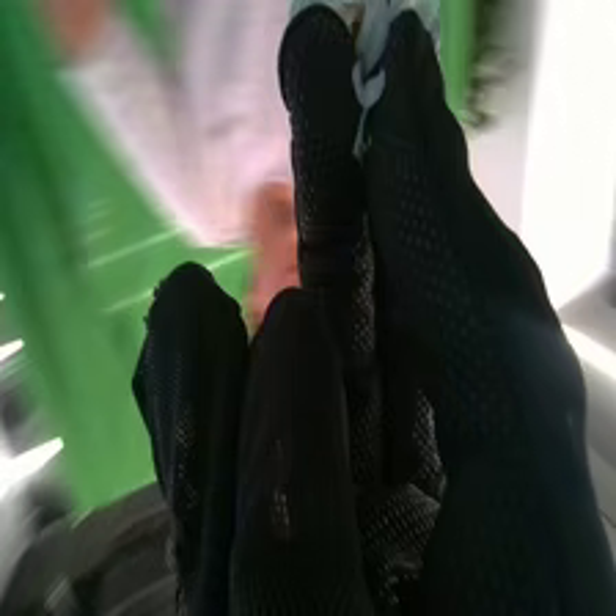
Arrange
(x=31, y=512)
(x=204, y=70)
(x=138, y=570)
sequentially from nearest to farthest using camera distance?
(x=204, y=70) → (x=138, y=570) → (x=31, y=512)

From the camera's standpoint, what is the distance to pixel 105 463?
1.279m

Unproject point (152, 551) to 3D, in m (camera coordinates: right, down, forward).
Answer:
(-1.095, 0.955, 2.136)

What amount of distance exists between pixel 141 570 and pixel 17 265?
145.9 cm

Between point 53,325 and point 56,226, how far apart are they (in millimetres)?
213

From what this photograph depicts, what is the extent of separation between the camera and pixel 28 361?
3.772ft

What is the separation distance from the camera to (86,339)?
1.191 meters

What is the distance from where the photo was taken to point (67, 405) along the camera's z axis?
3.966ft

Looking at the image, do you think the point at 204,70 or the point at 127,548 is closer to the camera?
the point at 204,70

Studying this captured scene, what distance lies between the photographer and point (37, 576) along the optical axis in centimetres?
245.5

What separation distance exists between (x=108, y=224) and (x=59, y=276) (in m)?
0.212

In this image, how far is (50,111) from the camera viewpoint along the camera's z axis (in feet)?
3.438

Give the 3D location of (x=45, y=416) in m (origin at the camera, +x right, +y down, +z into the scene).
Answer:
(-1.028, 0.241, 1.193)

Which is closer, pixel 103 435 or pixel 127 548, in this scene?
pixel 103 435

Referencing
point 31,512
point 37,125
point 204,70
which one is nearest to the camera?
point 204,70

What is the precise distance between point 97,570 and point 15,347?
5.584 feet

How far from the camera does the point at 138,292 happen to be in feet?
3.935

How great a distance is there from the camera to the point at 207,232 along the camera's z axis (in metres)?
0.691

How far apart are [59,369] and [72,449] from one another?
19.7cm

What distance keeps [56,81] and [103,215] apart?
10.77 inches

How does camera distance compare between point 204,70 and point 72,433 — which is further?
point 72,433

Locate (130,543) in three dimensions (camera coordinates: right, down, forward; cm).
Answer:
(-128.2, 94.9, 219.4)

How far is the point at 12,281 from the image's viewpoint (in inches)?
43.28
